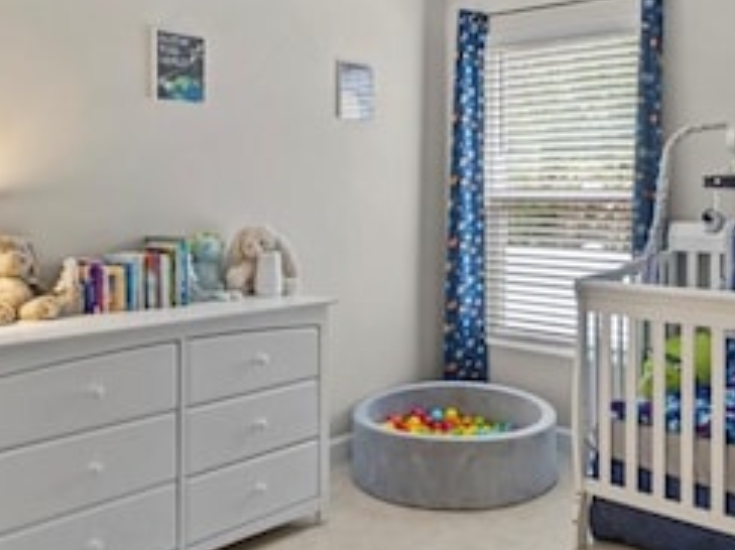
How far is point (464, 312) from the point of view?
3975 millimetres

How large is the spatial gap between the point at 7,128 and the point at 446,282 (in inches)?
85.2

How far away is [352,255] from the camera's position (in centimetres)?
376

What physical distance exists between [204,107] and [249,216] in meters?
0.47

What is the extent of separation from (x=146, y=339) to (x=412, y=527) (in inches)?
46.0

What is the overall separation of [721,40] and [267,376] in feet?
7.09

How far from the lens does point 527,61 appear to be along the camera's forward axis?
12.5ft

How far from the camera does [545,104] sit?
377 centimetres

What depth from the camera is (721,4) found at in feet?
10.1

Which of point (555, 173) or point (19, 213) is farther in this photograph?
point (555, 173)

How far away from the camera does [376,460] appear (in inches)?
129

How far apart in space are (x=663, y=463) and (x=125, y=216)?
6.44 ft

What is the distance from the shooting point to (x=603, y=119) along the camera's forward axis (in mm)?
3559

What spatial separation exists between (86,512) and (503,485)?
1.48 m

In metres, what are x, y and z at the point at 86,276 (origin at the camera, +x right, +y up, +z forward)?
(-0.86, 0.01, 2.65)

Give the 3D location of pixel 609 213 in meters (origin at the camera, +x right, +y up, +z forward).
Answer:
(1.08, 0.28, 3.58)

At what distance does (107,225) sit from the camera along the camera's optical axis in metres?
2.90

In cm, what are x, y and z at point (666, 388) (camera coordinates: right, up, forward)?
(97, -35, 262)

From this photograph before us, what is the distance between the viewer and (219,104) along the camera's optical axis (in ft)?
10.4

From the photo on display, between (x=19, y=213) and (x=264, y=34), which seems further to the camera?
(x=264, y=34)
